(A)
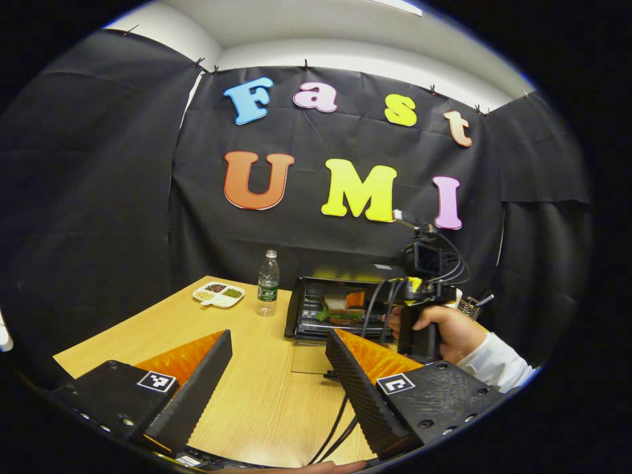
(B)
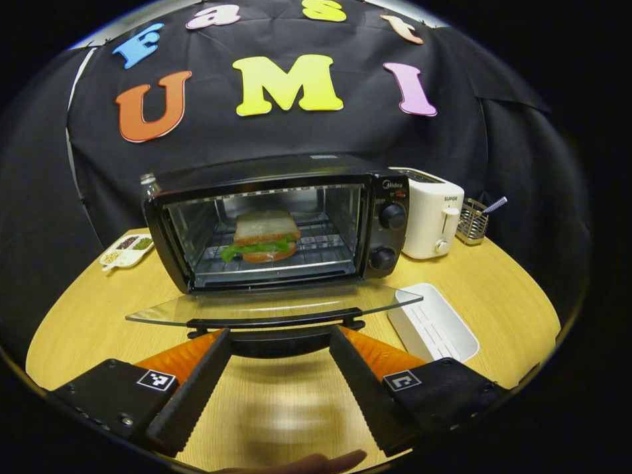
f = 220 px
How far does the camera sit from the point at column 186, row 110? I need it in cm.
46.1 centimetres.
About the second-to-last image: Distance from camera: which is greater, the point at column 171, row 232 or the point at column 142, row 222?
The point at column 171, row 232.
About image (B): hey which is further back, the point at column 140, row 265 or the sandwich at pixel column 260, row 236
The point at column 140, row 265.
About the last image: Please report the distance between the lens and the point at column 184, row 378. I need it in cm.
6.4 centimetres.
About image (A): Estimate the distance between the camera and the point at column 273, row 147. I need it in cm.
85.9 centimetres.
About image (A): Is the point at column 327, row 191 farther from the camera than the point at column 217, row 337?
Yes.
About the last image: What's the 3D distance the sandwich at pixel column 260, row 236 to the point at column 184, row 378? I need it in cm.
24.5 centimetres.
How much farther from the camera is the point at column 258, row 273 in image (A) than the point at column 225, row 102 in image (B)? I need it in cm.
39.6 centimetres.
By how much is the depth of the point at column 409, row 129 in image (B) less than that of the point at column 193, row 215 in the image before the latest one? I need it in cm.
21.1 centimetres.
